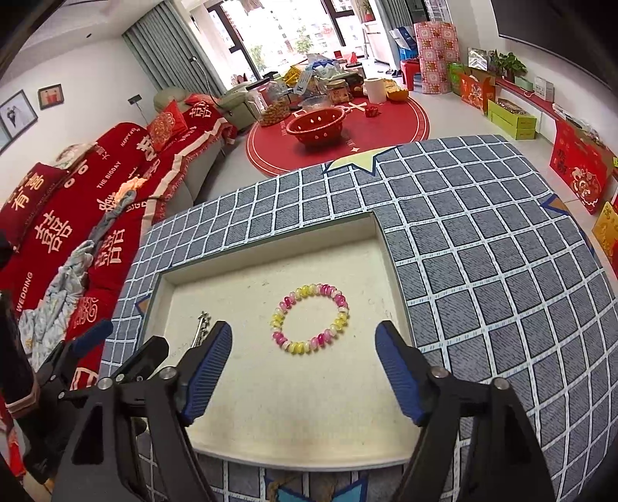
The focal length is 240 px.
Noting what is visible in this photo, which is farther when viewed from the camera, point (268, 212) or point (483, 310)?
point (268, 212)

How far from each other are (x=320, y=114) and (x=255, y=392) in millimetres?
763

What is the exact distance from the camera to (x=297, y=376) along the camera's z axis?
18.5cm

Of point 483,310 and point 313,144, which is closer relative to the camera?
point 483,310

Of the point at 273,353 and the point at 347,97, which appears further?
the point at 347,97

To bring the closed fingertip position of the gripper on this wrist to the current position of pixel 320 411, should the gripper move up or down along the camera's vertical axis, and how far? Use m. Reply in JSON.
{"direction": "down", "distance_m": 0.080}

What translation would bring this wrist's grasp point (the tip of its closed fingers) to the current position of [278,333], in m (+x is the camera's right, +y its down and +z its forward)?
(-0.023, 0.028, 0.083)

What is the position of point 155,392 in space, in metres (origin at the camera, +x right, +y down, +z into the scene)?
(-0.050, 0.044, 0.061)

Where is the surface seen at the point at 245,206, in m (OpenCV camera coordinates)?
(-0.091, -0.091, 0.366)

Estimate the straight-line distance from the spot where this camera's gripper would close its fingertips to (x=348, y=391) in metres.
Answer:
0.080

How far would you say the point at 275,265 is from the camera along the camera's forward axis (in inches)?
10.31

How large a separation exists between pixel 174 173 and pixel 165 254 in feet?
3.514

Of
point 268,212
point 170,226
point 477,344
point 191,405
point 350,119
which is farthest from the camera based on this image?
point 350,119

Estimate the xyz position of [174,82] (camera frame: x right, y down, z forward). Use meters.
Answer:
(-1.692, -2.389, 2.085)

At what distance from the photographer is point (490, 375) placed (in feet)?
0.413

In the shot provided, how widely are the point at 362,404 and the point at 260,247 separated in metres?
0.183

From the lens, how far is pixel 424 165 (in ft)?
0.908

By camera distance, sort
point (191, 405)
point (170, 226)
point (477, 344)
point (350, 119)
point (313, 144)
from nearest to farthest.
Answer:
point (191, 405) < point (477, 344) < point (170, 226) < point (313, 144) < point (350, 119)

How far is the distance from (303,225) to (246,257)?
79mm

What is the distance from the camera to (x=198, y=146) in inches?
55.94

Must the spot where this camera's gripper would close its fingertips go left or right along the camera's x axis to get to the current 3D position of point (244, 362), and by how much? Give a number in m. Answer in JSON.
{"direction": "left", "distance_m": 0.057}

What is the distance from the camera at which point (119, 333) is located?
31.3 centimetres

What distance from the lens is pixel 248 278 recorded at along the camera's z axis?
0.267 m

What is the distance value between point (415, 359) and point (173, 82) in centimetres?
360.4

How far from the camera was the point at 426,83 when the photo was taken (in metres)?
1.535

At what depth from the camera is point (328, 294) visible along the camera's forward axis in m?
0.216

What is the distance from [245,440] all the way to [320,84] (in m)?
1.215
